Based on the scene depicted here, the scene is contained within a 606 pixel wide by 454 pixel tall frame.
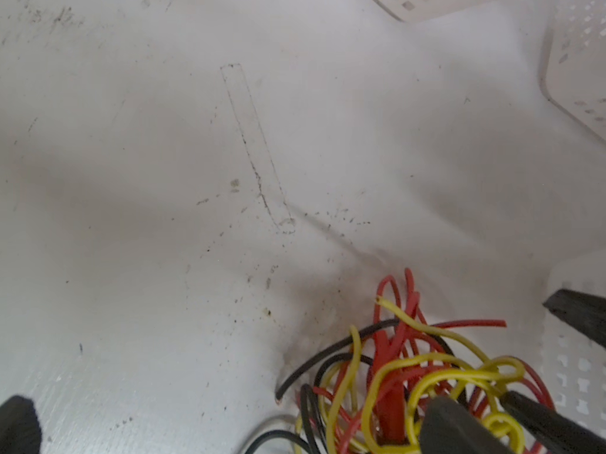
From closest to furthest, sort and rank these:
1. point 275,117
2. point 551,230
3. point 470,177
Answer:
point 275,117 → point 470,177 → point 551,230

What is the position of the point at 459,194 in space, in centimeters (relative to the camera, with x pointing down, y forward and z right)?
(-2.1, 27.4, 9.7)

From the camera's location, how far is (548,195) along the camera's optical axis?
0.315m

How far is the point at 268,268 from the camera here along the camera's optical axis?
0.204 meters

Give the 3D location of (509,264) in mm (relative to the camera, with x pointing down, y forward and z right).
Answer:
(22, 290, 131)

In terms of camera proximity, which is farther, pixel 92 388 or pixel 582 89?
pixel 582 89

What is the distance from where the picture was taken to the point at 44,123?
0.503 feet

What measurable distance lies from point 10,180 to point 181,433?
12.9 centimetres

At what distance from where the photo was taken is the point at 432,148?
0.871ft

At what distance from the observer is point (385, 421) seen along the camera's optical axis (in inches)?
6.86

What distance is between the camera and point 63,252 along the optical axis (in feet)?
0.510

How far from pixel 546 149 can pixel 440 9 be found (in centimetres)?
14.5

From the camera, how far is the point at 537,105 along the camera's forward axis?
319 millimetres

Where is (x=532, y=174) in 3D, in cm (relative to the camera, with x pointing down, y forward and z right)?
(-3.6, 31.0, 15.7)

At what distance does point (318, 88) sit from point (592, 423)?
239mm

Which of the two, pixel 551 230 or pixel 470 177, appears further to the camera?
pixel 551 230

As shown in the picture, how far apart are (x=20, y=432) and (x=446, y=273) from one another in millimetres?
235

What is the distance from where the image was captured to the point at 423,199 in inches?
10.17

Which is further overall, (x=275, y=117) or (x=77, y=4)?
(x=275, y=117)

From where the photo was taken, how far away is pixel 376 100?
0.246 m

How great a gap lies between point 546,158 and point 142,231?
290mm

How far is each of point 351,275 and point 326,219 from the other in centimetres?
3.2

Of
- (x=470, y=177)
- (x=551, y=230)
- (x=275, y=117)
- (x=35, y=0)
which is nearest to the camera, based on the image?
(x=35, y=0)
